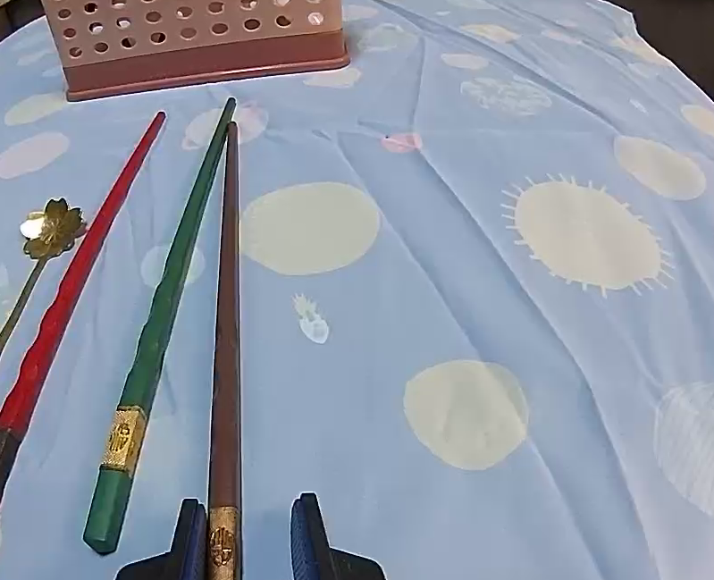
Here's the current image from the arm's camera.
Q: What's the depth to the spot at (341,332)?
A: 16.2 centimeters
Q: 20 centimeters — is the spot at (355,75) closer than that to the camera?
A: no
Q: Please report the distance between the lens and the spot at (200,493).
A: 12.2 centimeters
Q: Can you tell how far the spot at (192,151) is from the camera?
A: 24.3 centimeters
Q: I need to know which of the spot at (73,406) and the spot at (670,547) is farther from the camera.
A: the spot at (73,406)
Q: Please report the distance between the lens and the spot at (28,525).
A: 11.2 centimeters
